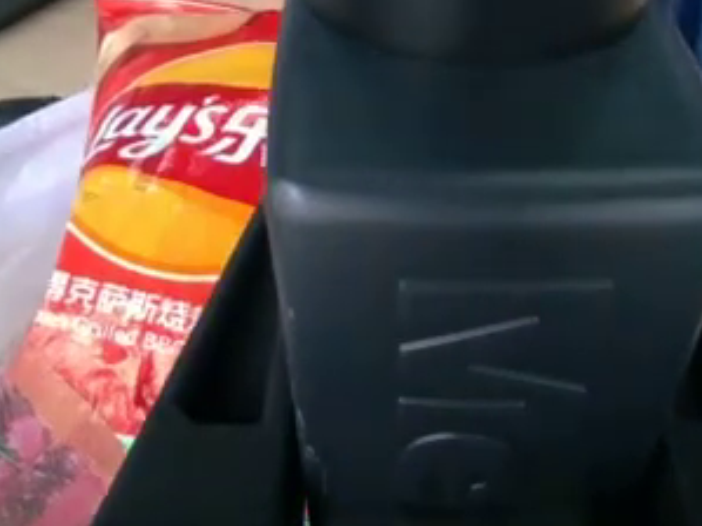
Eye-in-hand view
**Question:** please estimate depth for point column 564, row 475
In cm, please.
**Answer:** 7.7 centimetres

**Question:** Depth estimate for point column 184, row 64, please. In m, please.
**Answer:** 0.195 metres

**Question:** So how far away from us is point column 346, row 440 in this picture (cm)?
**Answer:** 7.3 centimetres

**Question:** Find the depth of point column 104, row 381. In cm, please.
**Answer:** 15.9 centimetres

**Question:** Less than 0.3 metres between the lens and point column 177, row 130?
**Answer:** Yes

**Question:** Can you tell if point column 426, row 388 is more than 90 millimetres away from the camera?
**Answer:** No

